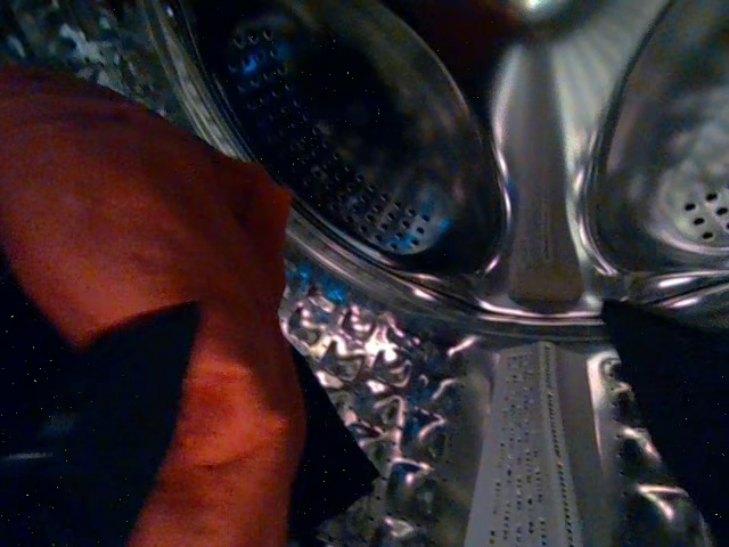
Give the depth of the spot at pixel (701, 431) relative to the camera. 0.070 m.
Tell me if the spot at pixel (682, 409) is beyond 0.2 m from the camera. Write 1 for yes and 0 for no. 0
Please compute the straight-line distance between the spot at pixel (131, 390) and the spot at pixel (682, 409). 0.093 m.
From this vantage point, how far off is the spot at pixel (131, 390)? 0.075 m.
